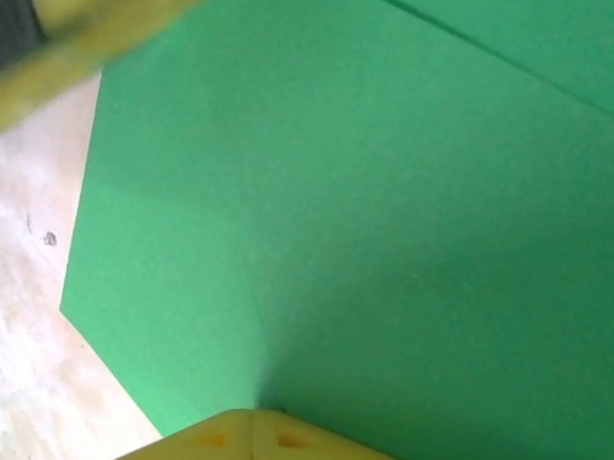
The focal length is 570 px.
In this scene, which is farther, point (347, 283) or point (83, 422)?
point (83, 422)

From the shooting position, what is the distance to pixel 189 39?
0.082m

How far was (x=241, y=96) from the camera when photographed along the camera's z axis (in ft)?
0.258

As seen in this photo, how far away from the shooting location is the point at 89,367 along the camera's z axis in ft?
0.409

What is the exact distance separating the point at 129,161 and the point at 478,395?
0.219 ft

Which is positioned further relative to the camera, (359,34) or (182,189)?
(182,189)

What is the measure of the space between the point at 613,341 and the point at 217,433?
0.051 m

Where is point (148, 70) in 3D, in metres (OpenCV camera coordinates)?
(-0.025, -0.026, 0.089)

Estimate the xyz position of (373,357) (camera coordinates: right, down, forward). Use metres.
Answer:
(0.008, 0.016, 0.075)

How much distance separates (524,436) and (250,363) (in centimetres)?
4.1

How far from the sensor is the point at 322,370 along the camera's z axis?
0.265 ft

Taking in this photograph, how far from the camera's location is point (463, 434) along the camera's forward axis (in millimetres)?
69

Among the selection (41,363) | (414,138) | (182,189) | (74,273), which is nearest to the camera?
(414,138)

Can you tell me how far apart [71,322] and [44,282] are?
13mm

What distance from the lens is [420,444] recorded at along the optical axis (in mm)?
73

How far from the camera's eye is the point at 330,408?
0.081 m

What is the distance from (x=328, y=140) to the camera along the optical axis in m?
0.071

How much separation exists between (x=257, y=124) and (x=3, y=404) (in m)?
0.138

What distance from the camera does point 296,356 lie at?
8.3 cm

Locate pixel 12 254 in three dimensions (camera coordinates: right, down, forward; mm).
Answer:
(-75, 6, 138)

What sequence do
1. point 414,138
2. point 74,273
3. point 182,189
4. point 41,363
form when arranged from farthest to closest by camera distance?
point 41,363
point 74,273
point 182,189
point 414,138

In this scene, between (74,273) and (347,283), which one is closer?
(347,283)
